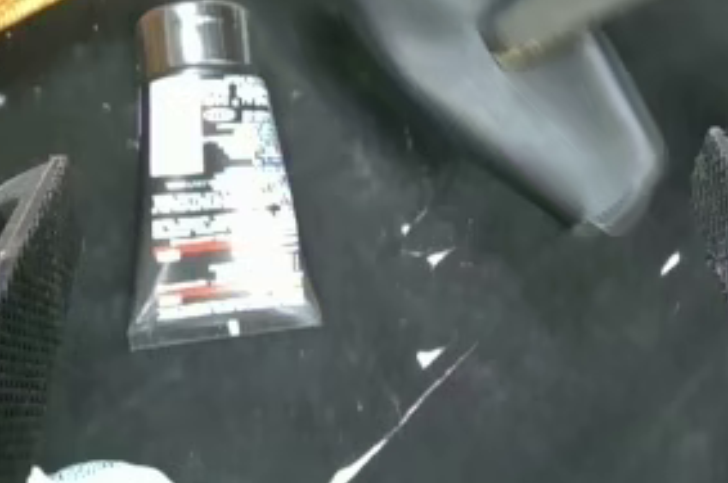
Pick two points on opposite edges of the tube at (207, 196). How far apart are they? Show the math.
Physical size: about 12.7 cm
Edges: (183, 4), (226, 336)
Size in the image = sqrt((226 - 183)^2 + (336 - 4)^2) = 335 px
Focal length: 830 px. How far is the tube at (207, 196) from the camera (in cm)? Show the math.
Depth = focal length * physical size / size in the image = 830 * 12.7 / 335 = 31.5 cm
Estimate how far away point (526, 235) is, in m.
0.385
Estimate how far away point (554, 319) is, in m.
0.372
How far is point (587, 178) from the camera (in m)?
0.269
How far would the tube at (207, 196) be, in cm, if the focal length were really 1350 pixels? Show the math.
Depth = focal length * physical size / size in the image = 1350 * 12.7 / 335 = 51.2 cm
